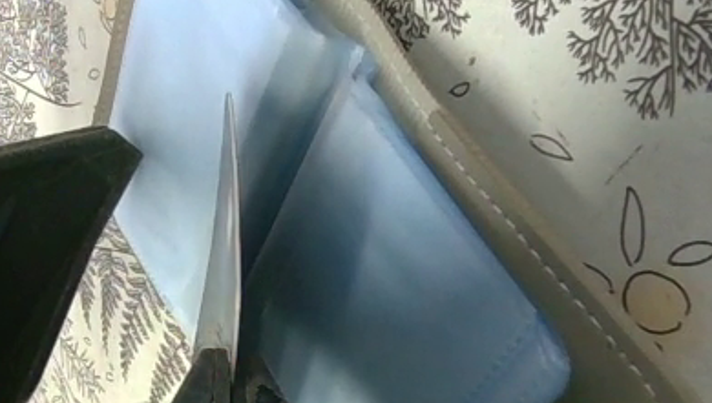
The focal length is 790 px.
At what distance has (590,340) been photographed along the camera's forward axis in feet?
0.411

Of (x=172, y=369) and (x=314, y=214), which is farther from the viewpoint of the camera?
(x=172, y=369)

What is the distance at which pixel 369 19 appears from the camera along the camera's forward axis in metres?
0.150

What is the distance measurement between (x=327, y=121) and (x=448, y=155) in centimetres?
2.6

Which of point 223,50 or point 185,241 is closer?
point 223,50

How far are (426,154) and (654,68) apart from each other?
3.9 centimetres

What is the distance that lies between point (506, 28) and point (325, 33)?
0.035 metres

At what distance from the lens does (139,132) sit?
202 mm

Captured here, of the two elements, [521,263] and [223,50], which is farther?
[223,50]

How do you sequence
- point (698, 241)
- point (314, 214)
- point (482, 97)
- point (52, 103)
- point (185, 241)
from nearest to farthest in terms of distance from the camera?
point (698, 241) → point (482, 97) → point (314, 214) → point (185, 241) → point (52, 103)

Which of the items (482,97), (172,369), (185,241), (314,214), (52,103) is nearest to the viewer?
(482,97)

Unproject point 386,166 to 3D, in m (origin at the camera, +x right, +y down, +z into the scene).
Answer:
(0.005, -0.006, 0.143)

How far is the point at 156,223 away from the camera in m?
0.200

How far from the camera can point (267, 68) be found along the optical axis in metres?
0.156

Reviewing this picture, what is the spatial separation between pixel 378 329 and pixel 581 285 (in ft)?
0.124

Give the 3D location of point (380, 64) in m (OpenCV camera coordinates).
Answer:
(0.004, -0.025, 0.148)

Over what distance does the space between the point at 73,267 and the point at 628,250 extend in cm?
12.5

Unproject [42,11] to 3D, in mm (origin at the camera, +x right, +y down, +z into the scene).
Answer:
(-100, -61, 246)

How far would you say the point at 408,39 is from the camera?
0.146m

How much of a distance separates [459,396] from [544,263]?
26 millimetres

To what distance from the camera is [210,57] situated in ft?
0.560

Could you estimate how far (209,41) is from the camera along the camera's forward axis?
17.0cm

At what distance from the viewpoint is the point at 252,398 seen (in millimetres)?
113
